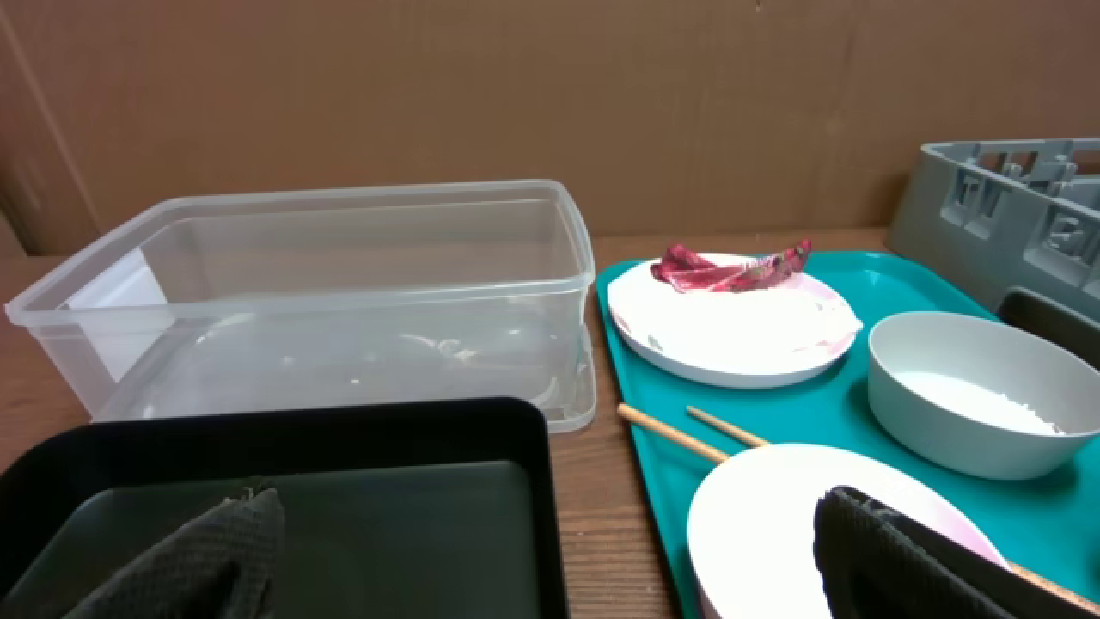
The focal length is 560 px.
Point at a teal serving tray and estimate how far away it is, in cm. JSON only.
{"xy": [1037, 514], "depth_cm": 28.5}
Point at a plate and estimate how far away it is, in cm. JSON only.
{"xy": [746, 341], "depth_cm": 42.0}
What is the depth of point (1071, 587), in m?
0.25
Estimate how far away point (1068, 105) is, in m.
0.58
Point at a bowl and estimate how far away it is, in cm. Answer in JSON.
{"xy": [983, 396], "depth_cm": 35.2}
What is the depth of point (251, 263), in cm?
45.9
